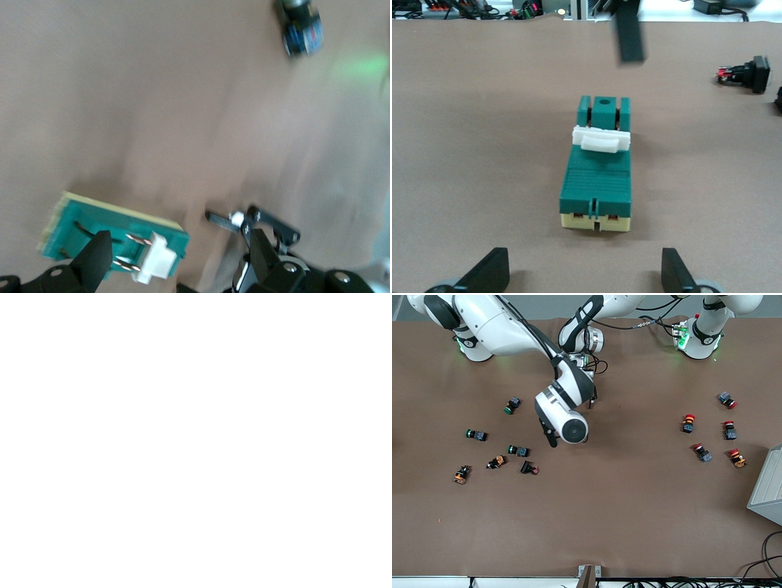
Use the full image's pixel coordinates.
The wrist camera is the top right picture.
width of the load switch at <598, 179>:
43 mm
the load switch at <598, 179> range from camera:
165 mm
